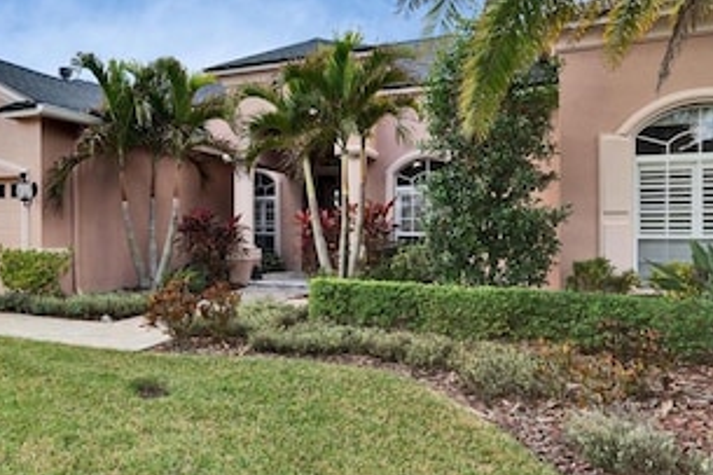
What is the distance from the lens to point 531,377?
6582mm

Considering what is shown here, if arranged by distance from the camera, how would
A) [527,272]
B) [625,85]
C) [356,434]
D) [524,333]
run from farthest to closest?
[625,85]
[527,272]
[524,333]
[356,434]

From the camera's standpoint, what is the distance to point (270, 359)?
26.2ft

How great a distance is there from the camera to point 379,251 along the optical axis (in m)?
14.5

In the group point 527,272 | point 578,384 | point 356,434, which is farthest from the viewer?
point 527,272

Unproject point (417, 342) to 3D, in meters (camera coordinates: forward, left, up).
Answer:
(8.00, -0.70, -1.34)

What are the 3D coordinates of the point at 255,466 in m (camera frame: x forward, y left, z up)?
(4.57, 0.80, -1.74)

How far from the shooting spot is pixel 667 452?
15.7 feet

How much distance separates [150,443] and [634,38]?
10.2m

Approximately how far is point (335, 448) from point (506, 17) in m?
4.54

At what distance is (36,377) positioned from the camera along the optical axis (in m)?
6.58

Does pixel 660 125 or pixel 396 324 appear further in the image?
pixel 660 125

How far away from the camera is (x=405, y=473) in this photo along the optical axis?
182 inches

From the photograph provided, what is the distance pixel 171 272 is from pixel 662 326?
11.6 meters

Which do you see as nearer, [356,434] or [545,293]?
[356,434]

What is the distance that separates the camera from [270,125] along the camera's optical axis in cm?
1164

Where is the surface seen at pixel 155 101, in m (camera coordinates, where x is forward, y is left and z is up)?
(13.04, 4.56, 3.03)

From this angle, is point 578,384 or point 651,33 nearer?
point 578,384

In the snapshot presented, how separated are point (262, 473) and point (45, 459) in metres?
1.72

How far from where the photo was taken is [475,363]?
23.0 feet

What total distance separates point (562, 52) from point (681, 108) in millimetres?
2244

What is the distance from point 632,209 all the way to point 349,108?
211 inches

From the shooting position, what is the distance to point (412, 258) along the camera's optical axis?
1177 centimetres
